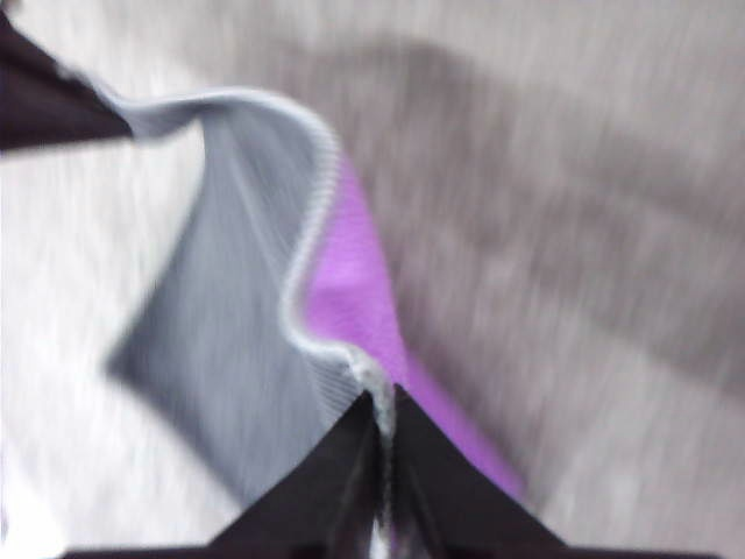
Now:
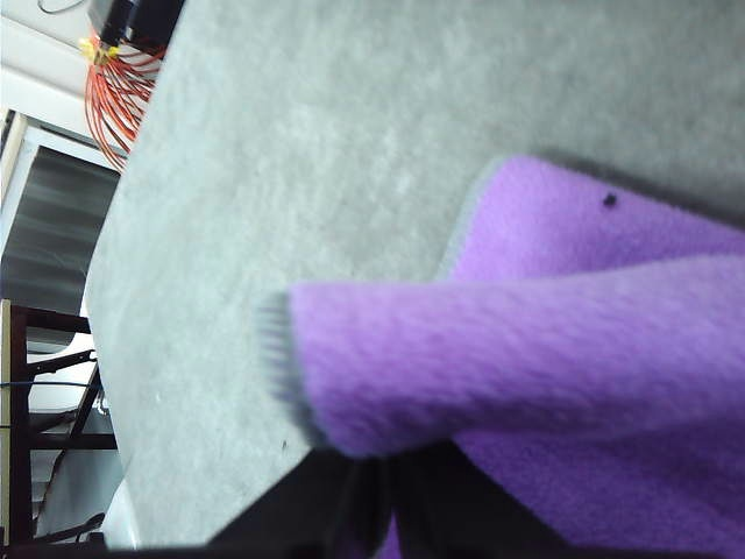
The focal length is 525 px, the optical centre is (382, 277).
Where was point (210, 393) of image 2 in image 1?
[35, 330]
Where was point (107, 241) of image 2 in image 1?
out of view
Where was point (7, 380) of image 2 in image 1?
out of view
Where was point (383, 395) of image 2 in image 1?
moved
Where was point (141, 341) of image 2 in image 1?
out of view
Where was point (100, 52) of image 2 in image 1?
out of view
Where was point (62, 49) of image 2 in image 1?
out of view
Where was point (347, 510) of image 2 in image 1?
on the gripper
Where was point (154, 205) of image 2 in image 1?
out of view
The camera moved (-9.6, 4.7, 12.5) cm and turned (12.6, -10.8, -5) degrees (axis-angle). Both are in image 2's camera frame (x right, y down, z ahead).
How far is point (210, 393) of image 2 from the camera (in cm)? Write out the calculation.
In image 1: (35, 330)
Lens distortion: small
With the camera's turn undone = (35, 330) rotated by (-12.6, 10.8, 5) degrees = (145, 415)
Parallax in x = 145 - 210 = -65 px
Pixels from centre = 145 - 382 = -237 px
Depth = (focal length × move right - pixels from centre × move ahead) / parallax = (525 × (-9.6) - (-237) × 12.5) / (-65) = (-5040 - (-2962.5)) / (-65) = -2077.5 / (-65) = 32.0 cm
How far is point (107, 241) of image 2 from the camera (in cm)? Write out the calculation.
In image 1: out of view, so can't triangulate
Depth by eye ≈ 59.6 cm
